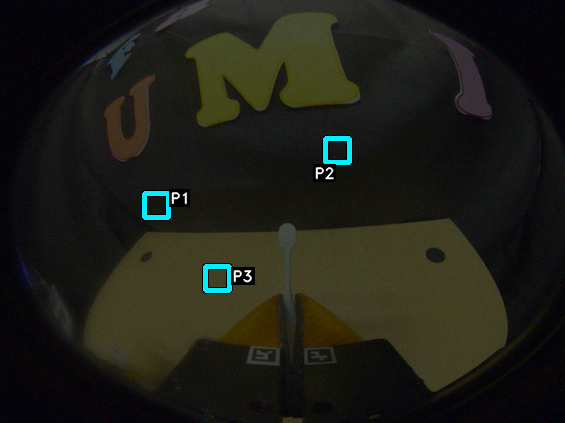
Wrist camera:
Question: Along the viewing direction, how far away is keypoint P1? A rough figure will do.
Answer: 22 inches

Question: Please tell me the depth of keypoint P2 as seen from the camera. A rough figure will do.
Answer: 14 inches

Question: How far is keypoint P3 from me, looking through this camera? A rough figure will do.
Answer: 16 inches

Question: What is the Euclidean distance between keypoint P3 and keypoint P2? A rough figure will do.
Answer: 16 inches

